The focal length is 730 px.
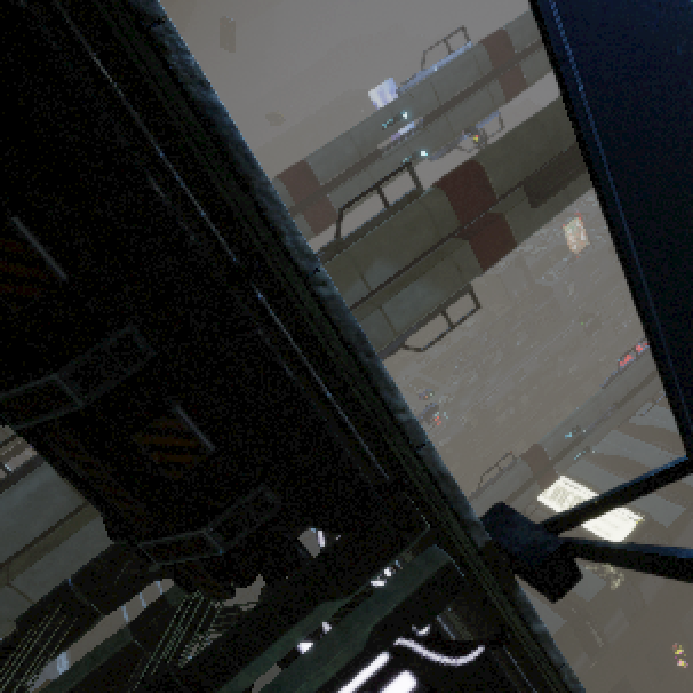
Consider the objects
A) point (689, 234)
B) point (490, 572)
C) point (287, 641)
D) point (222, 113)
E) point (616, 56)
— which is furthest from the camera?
point (287, 641)

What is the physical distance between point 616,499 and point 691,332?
187 cm

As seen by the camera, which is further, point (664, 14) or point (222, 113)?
point (222, 113)

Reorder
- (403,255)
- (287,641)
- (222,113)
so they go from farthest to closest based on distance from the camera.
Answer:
(403,255), (287,641), (222,113)

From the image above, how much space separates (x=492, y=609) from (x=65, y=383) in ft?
14.4

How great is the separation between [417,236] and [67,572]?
980 cm

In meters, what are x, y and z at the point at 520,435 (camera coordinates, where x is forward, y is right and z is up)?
(64.91, 16.03, -8.21)

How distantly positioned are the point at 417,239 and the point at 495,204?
243 centimetres

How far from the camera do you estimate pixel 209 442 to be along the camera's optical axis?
5.12 meters

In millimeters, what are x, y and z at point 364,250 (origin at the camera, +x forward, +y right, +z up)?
(16029, 524, 1865)

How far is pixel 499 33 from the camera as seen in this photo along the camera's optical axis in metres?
28.3

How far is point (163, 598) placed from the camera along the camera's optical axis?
8535mm

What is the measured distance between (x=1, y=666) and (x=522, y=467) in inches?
1068

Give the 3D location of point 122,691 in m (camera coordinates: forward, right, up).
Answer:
(7.94, -2.39, -3.77)

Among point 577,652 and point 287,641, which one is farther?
point 577,652

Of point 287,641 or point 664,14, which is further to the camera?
point 287,641

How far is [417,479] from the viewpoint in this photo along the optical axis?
569 centimetres

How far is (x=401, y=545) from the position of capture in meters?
6.26

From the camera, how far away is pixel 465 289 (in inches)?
685

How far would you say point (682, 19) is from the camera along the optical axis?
9.87ft

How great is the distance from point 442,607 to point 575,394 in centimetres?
6345

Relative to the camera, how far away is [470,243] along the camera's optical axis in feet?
55.3

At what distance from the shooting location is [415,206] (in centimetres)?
1642
